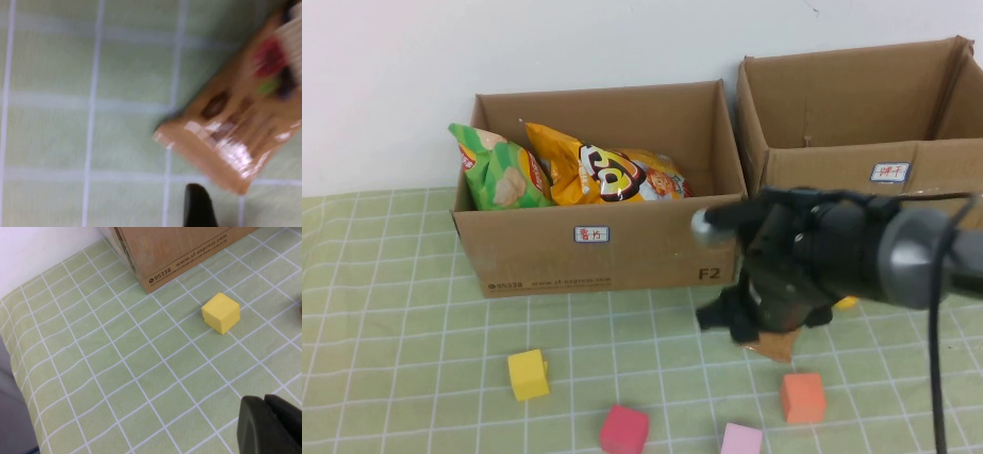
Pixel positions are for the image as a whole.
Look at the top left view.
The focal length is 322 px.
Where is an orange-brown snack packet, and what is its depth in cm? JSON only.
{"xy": [242, 130], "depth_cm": 18.3}
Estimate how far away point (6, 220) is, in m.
0.183
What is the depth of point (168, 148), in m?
0.198
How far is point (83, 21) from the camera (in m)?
0.184
